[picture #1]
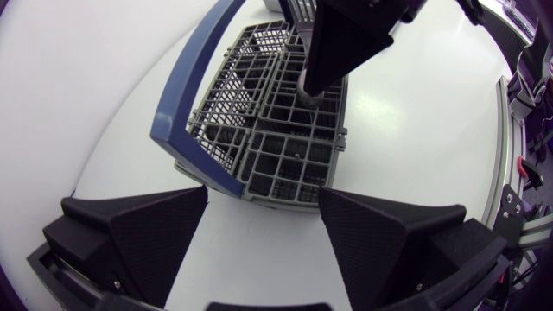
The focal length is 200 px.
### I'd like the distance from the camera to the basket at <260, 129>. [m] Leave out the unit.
0.175

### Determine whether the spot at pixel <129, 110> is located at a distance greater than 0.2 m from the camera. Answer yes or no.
Yes.

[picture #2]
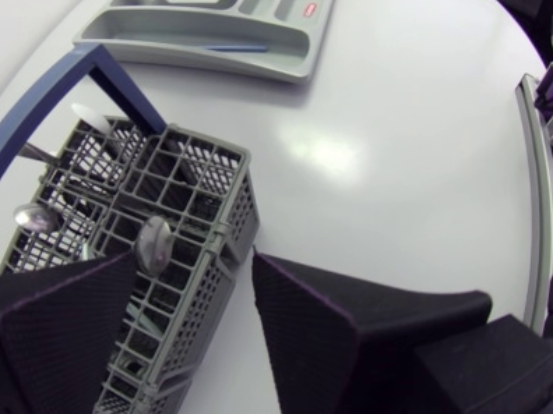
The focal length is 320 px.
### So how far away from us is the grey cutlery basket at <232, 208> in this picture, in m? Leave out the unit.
0.183

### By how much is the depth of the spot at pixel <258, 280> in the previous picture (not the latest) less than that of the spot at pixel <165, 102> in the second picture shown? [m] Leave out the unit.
0.148

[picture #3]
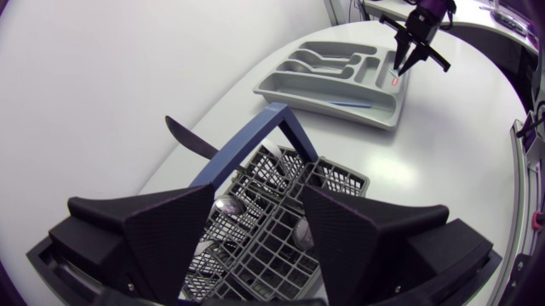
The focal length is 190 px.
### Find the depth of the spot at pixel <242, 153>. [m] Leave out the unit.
0.129

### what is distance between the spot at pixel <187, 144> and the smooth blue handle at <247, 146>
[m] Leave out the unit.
0.102

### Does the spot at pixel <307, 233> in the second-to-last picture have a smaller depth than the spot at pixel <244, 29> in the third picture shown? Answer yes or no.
Yes.

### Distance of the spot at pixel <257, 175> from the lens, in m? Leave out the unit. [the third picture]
0.235

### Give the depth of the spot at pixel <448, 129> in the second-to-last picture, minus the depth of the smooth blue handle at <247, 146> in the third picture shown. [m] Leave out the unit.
0.202

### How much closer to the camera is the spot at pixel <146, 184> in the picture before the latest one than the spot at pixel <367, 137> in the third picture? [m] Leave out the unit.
0.141

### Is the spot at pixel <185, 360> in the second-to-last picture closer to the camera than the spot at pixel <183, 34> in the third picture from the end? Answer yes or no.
Yes.

